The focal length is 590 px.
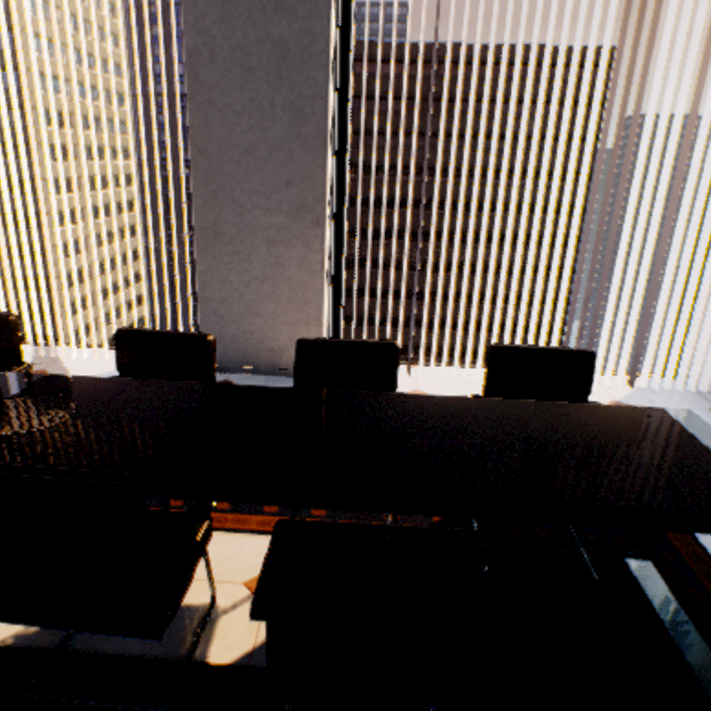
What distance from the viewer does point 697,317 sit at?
4904 millimetres

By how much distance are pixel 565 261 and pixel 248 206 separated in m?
60.9

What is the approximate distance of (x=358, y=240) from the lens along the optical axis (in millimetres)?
60673

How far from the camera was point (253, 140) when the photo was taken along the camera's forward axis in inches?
166

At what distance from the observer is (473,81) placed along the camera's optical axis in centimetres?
5598

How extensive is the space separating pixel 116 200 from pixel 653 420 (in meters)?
87.3

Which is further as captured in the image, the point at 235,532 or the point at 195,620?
the point at 235,532

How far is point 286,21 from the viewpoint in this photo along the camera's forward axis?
398 cm

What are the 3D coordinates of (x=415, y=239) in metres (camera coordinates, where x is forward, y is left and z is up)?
(60.44, -5.87, 11.60)

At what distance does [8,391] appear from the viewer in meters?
2.28

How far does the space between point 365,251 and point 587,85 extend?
2490 centimetres

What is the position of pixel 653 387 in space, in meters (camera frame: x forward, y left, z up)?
(4.87, -2.41, -0.27)

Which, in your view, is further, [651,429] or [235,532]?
[235,532]

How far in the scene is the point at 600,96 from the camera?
56.1 metres

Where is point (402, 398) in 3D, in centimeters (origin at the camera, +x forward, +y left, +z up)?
(239, -19, -18)

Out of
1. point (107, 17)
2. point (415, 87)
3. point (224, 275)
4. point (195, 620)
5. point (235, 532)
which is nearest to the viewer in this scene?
point (195, 620)

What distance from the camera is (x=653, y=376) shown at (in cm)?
511

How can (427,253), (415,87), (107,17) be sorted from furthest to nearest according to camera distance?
(107,17)
(427,253)
(415,87)

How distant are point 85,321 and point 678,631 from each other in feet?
256

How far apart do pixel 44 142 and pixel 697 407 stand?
7154cm

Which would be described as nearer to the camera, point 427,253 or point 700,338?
point 700,338

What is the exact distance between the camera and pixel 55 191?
2543 inches

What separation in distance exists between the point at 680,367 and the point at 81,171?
254 ft
